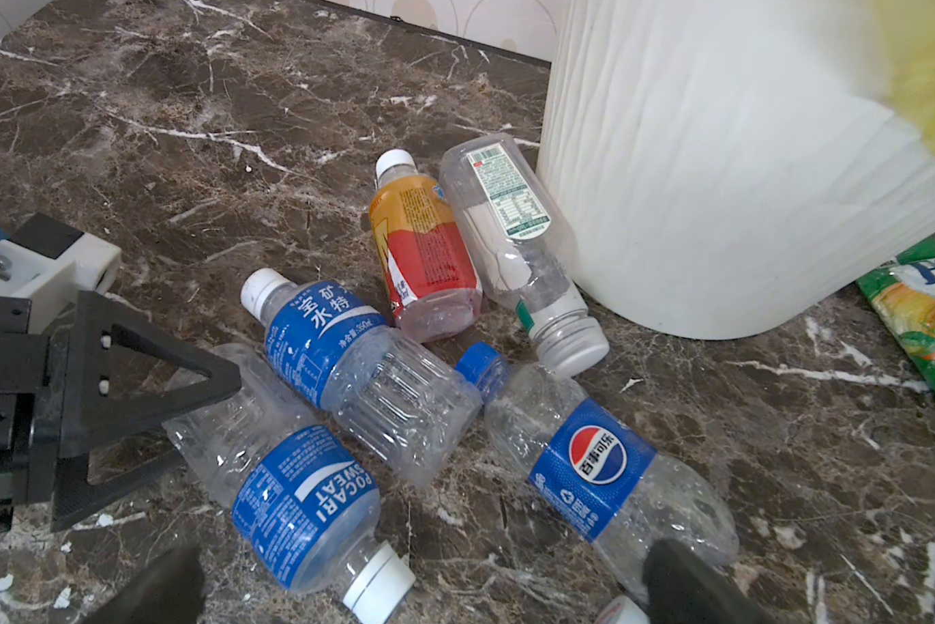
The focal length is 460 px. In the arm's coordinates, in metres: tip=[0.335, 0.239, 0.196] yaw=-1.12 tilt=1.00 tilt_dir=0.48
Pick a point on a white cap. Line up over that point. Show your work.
White cap: pixel (386, 577)
Where the gripper would land: (435, 583)
Error right in the picture ≈ -0.021 m
Error up in the picture ≈ 0.001 m
Picture right, in the arm's axes = (cos(yaw), sin(yaw)) = (cos(-1.12), sin(-1.12)) = (0.436, -0.900)
Picture up, in the arm's axes = (-sin(yaw), cos(yaw)) = (0.900, 0.436)
Move = error right · picture right + error up · picture up = -0.021 · (0.436, -0.900) + 0.001 · (0.900, 0.436) = (-0.008, 0.019) m
Target = tip + move = (0.335, 0.239) + (-0.008, 0.019) = (0.327, 0.258) m
Length of the move = √((-0.008)² + 0.019²) = 0.021 m
Lined up already (within 0.02 m)? 0.021 ≥ 0.02, so no
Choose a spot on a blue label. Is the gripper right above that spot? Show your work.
Blue label: pixel (590, 467)
Where the gripper would land: (435, 583)
Error right in the picture ≈ 0.078 m
Error up in the picture ≈ 0.044 m
Picture right, in the arm's axes = (cos(yaw), sin(yaw)) = (cos(-1.12), sin(-1.12)) = (0.436, -0.900)
Picture up, in the arm's axes = (-sin(yaw), cos(yaw)) = (0.900, 0.436)
Move = error right · picture right + error up · picture up = 0.078 · (0.436, -0.900) + 0.044 · (0.900, 0.436) = (0.074, -0.051) m
Target = tip + move = (0.335, 0.239) + (0.074, -0.051) = (0.409, 0.188) m
Length of the move = √(0.074² + (-0.051)²) = 0.090 m
Lined up (within 0.02 m)? 0.090 ≥ 0.02, so no
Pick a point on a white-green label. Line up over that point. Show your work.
White-green label: pixel (522, 216)
Where the gripper would land: (435, 583)
Error right in the picture ≈ 0.061 m
Error up in the picture ≈ 0.187 m
Picture right, in the arm's axes = (cos(yaw), sin(yaw)) = (cos(-1.12), sin(-1.12)) = (0.436, -0.900)
Picture up, in the arm's axes = (-sin(yaw), cos(yaw)) = (0.900, 0.436)
Move = error right · picture right + error up · picture up = 0.061 · (0.436, -0.900) + 0.187 · (0.900, 0.436) = (0.195, 0.027) m
Target = tip + move = (0.335, 0.239) + (0.195, 0.027) = (0.530, 0.266) m
Length of the move = √(0.195² + 0.027²) = 0.197 m
Lined up already (within 0.02 m)? 0.197 ≥ 0.02, so no
